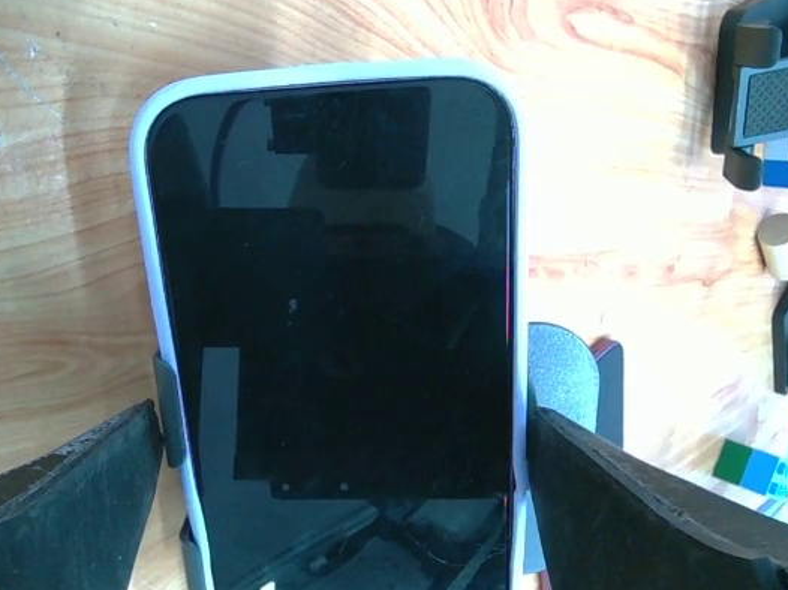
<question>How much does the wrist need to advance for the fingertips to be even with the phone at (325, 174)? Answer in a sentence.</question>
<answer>Ignoring sideways offset, the phone at (325, 174) is ahead of the fingertips along the approach axis by 1.8 centimetres.</answer>
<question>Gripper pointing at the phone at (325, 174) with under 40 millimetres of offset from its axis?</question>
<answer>no</answer>
